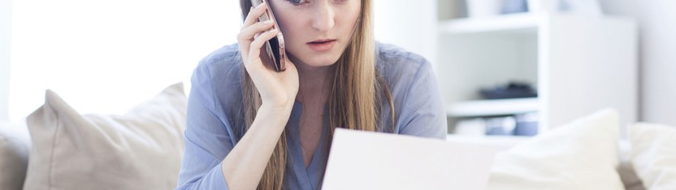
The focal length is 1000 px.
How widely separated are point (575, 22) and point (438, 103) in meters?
2.25

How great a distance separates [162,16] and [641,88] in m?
1.91

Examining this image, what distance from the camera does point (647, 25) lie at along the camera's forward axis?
3.80m

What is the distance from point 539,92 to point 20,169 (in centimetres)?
232

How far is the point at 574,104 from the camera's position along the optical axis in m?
3.64

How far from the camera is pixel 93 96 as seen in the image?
2.92 m

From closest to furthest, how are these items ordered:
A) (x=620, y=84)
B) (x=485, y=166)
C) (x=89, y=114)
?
(x=485, y=166), (x=89, y=114), (x=620, y=84)

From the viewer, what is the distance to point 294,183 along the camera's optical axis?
4.90 ft

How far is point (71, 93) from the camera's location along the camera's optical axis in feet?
9.39

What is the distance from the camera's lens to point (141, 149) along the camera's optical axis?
1.70 m

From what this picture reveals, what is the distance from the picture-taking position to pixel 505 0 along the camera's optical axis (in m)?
3.84

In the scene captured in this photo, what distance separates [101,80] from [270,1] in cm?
167

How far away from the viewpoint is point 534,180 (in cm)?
184

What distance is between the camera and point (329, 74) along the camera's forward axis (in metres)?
1.52

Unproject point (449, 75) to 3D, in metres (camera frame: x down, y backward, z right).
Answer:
(-0.08, -3.99, 0.45)

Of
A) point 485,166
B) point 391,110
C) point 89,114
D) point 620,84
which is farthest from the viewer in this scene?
point 620,84

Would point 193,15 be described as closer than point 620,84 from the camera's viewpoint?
Yes

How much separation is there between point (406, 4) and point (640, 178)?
6.10 feet

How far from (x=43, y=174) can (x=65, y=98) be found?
132cm

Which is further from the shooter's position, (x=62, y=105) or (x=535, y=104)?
(x=535, y=104)

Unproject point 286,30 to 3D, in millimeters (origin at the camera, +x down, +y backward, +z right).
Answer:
(-88, -1372, -71)

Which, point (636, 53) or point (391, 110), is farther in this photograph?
point (636, 53)

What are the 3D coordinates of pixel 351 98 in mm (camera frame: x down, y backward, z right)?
(5, -1472, 20)
